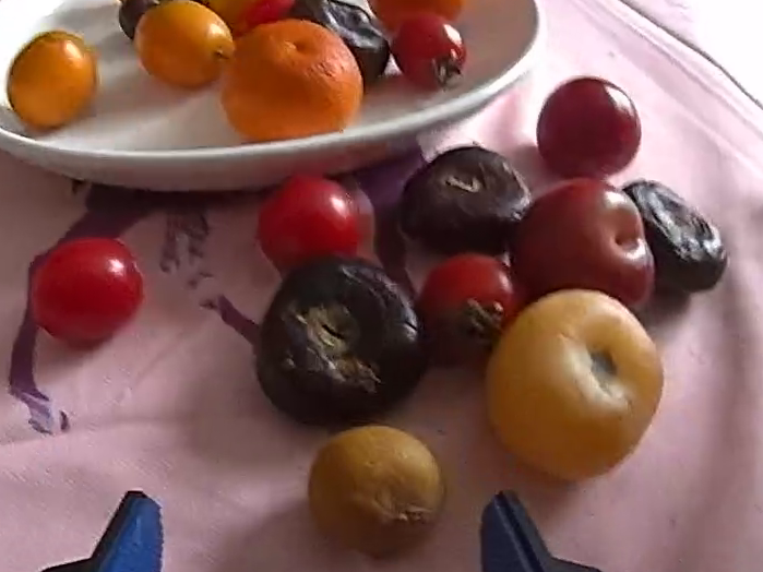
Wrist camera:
Q: To back away from the yellow round fruit at [52, 76], should the gripper move toward the right or left side of the image?
A) right B) left
A: A
Q: To touch the yellow round fruit at [52, 76] and then the small brown-yellow fruit at [373, 480], should the gripper travel to the left or right?
A) left B) right
A: B
Q: Flicking between left and right images of a stereo camera here, which would appear to jump more: the small brown-yellow fruit at [373, 480] or the yellow round fruit at [52, 76]?
A) the yellow round fruit B) the small brown-yellow fruit
A: B
Q: If the robot must leave behind whichever item appears nearer the bottom of the photo, which of the yellow round fruit at [52, 76] or the small brown-yellow fruit at [373, 480] does it take?
A) the small brown-yellow fruit B) the yellow round fruit
A: B
